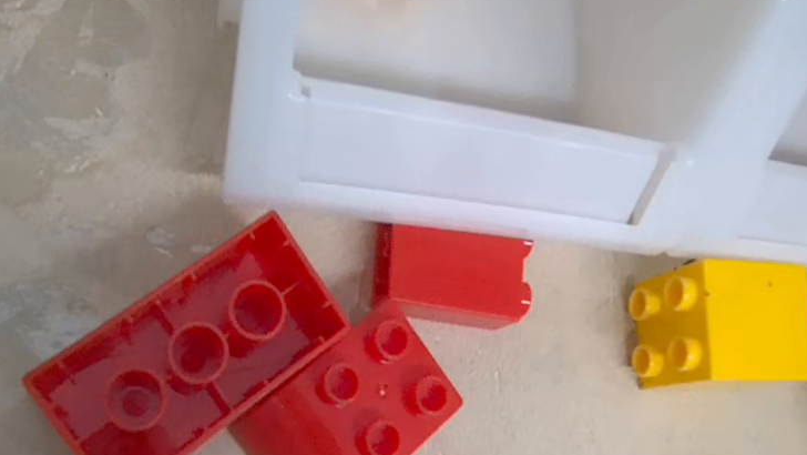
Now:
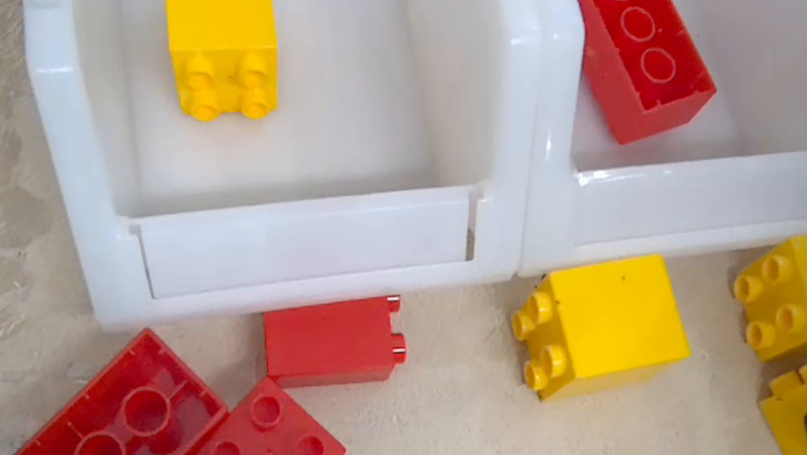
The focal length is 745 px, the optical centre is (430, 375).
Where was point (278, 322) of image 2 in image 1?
[405, 239]
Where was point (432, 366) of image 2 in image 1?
[540, 326]
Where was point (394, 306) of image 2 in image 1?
[526, 252]
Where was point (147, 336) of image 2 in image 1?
[273, 221]
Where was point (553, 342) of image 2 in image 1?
[691, 334]
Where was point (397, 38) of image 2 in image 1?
out of view
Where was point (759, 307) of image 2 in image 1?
out of view
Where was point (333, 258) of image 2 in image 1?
[507, 187]
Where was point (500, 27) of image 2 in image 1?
out of view
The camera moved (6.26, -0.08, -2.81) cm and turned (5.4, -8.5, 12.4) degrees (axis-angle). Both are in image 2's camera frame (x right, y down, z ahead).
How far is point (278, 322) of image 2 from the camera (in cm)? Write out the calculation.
Same point in image 1: (405, 239)
Lens distortion: small, but non-square pixels can throw off triangulation
Depth ≈ 22.1 cm
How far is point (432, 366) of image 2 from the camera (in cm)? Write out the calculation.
Same point in image 1: (540, 326)
Lens distortion: small
Corrected for the turn = (540, 326) rotated by (-5.4, 8.5, -12.4) degrees = (649, 360)
Parallax in x = 649 − 432 = 217 px
Pixels from centre = 649 − 430 = 219 px
Depth = (focal length × move right − pixels from centre × move ahead) / parallax = (745 × 6.26 − 219 × (-2.81)) / 217 = (4663.7 − (-615.39)) / 217 = 5279.09 / 217 = 24.3 cm
